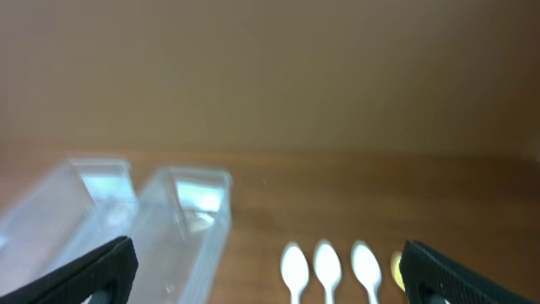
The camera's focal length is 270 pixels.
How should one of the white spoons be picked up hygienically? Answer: Gently, by its handle
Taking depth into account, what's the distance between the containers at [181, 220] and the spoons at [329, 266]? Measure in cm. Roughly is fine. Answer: 27 centimetres
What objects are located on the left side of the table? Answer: Translucent plastic bins
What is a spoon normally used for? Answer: It is normally used for eating, stirring or serving food.
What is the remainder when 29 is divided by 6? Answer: Five
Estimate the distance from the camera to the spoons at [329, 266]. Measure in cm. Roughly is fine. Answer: 41 centimetres
